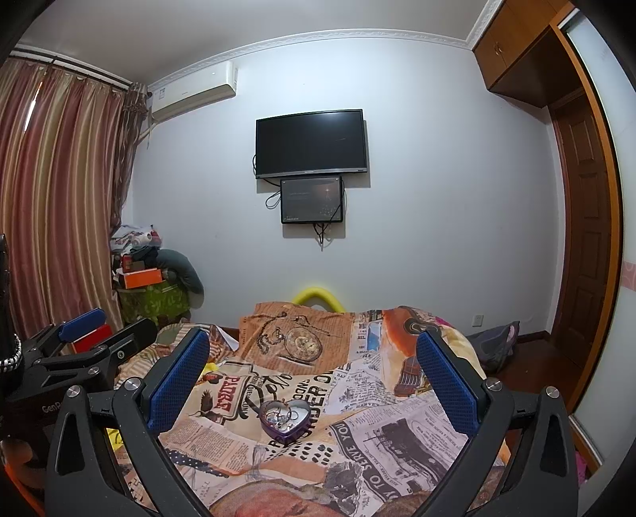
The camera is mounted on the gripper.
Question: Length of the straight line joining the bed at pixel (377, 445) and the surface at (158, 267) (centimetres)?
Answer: 168.5 centimetres

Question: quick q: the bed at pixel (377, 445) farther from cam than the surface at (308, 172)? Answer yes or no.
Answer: no

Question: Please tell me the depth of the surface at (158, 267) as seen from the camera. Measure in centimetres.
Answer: 149.1 centimetres

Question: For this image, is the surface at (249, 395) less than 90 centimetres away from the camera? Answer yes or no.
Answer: yes

